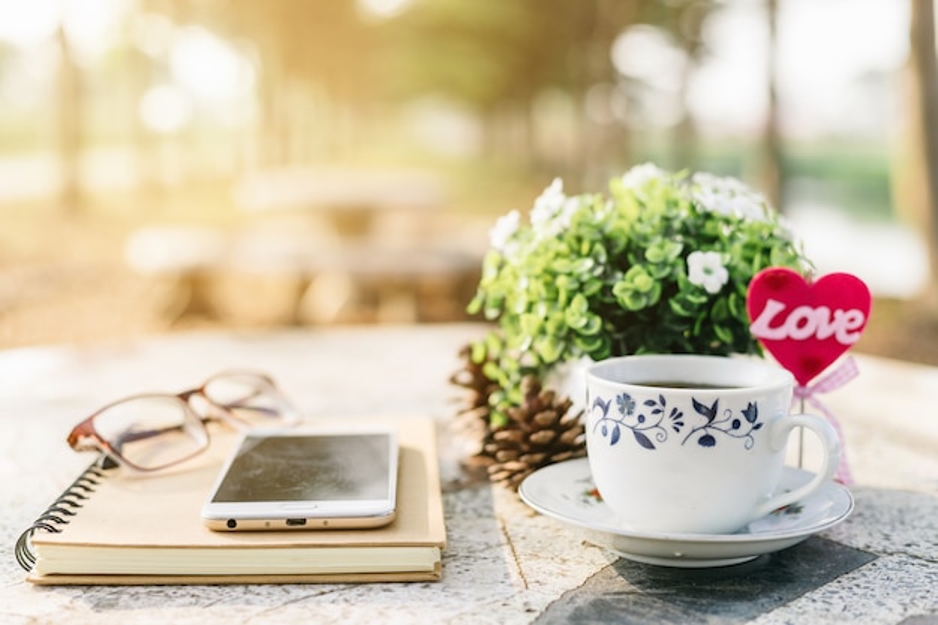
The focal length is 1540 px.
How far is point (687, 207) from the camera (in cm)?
76.8
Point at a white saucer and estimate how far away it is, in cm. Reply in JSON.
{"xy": [681, 549], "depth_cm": 60.8}
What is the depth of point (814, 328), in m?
0.69
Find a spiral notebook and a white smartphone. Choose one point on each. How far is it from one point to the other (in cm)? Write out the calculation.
Spiral notebook: pixel (195, 553), depth ~ 62.0 cm
White smartphone: pixel (306, 481), depth ~ 65.7 cm
Difference in the image plane ~ 4.7 cm
Depth difference = 65.7 - 62.0 = 3.7 cm
Distance = sqrt(difference in the image plane**2 + depth difference**2) = sqrt(4.7**2 + 3.7**2) = 6.0 cm
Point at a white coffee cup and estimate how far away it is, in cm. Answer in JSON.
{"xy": [696, 439], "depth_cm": 61.2}
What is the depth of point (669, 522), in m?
0.62
